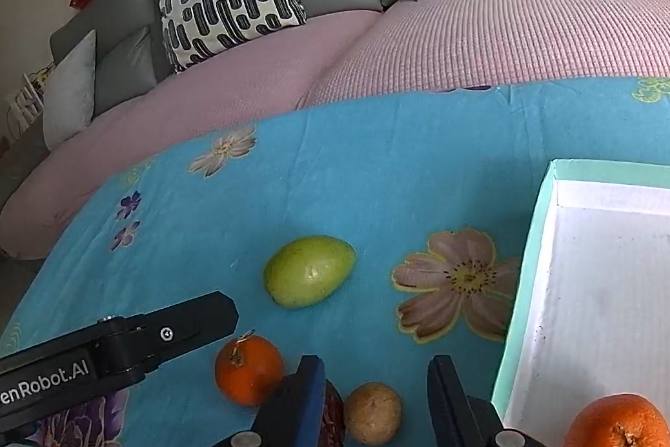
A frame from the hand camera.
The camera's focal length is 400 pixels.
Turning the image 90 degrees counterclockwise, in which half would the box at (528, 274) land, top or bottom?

top

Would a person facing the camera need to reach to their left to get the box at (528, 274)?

yes

